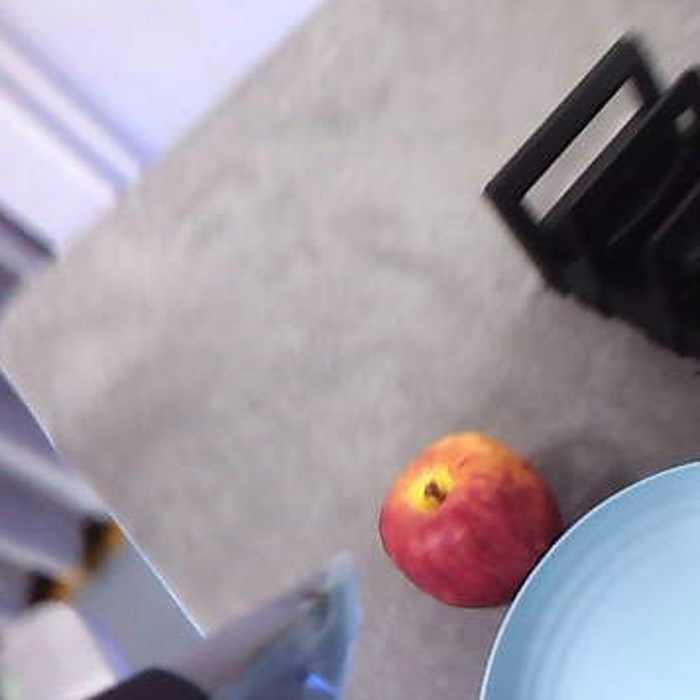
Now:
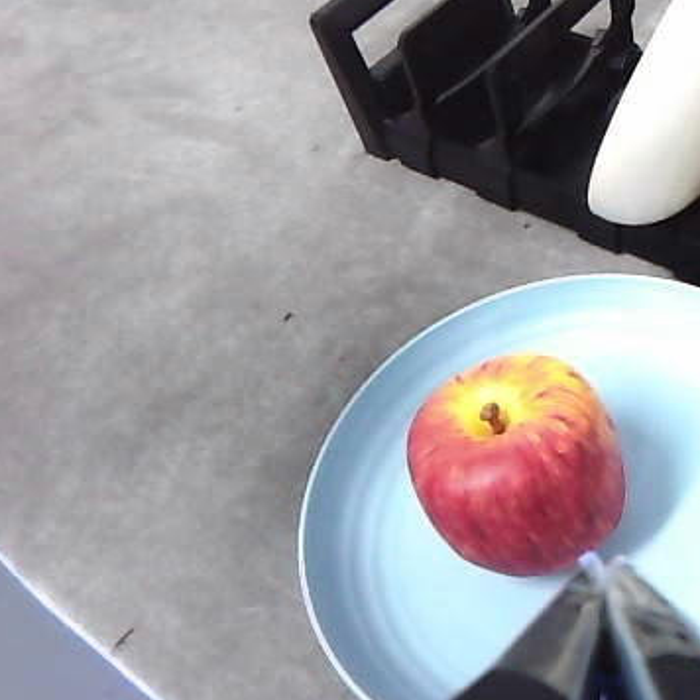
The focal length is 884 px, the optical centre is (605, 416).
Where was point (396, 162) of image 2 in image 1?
[574, 300]
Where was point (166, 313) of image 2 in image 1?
[376, 464]
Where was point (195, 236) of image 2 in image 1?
[400, 382]
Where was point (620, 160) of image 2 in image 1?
out of view
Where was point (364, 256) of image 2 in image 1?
[544, 407]
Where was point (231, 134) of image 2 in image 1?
[428, 268]
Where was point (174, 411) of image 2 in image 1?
[384, 569]
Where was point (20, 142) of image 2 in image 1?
[257, 277]
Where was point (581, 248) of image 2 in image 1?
out of view
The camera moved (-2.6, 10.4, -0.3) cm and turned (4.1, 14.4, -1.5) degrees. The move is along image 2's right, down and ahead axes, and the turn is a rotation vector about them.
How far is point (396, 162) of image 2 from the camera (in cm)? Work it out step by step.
In image 1: (574, 300)
Lens distortion: small
With the camera's turn undone = (574, 300) rotated by (-4.1, -14.4, 1.5) degrees = (348, 357)
Disparity in y = 357 - 162 = 195 px
Pixels from centre = 357 - 416 = -59 px
Depth = (focal length * move down - pixels from centre * move ahead) / disparity = (884 * 10.4 - (-59) * (-0.3)) / 195 = (9193.6 - 17.7) / 195 = 9175.9 / 195 = 47.1 cm
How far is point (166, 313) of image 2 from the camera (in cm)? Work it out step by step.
In image 1: (376, 464)
Lens distortion: small
With the camera's turn undone = (376, 464) rotated by (-4.1, -14.4, 1.5) degrees = (112, 527)
Disparity in y = 527 - 313 = 214 px
Pixels from centre = 527 - 416 = 111 px
Depth = (focal length * move down - pixels from centre * move ahead) / disparity = (884 * 10.4 - 111 * (-0.3)) / 214 = (9193.6 - (-33.3)) / 214 = 9226.9 / 214 = 43.1 cm
